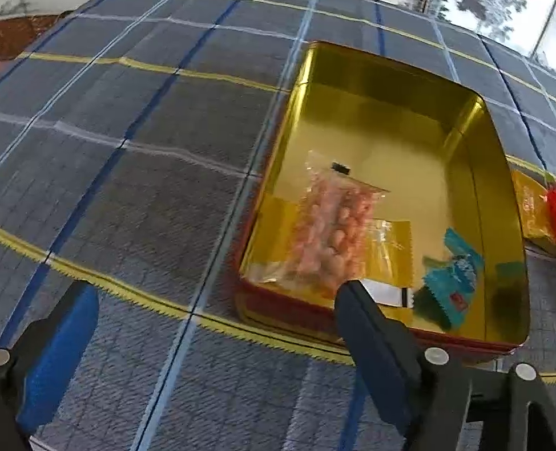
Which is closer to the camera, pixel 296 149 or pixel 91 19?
pixel 296 149

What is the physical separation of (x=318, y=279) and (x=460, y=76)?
377mm

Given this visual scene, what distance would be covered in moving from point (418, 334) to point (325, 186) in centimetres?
10.0

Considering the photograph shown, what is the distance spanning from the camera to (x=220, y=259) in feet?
0.701

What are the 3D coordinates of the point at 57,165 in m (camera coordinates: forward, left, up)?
(0.232, 0.170, 0.045)

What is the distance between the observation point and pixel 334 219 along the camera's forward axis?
7.58 inches

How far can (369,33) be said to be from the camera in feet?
1.347

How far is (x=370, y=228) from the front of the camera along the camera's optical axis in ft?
0.712

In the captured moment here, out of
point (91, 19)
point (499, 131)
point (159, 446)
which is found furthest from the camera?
point (91, 19)

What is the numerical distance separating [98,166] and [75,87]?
0.120 m

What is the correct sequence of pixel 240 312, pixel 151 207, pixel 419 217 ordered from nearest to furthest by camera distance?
1. pixel 240 312
2. pixel 151 207
3. pixel 419 217

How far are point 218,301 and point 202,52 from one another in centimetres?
26.9

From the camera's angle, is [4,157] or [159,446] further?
[4,157]

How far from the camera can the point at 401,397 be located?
2.77 inches

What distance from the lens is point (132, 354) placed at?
173 millimetres

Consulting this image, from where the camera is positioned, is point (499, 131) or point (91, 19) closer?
point (499, 131)

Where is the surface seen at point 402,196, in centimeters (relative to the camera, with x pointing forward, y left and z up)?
(26.2, -9.8, 2.1)

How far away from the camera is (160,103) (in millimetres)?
282

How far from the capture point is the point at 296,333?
19.5cm

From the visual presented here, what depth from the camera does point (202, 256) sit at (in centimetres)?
21.3

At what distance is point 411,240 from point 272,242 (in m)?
0.092

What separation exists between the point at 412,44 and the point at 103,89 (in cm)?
39.9

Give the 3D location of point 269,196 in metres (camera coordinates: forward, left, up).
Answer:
(0.219, 0.005, 0.018)
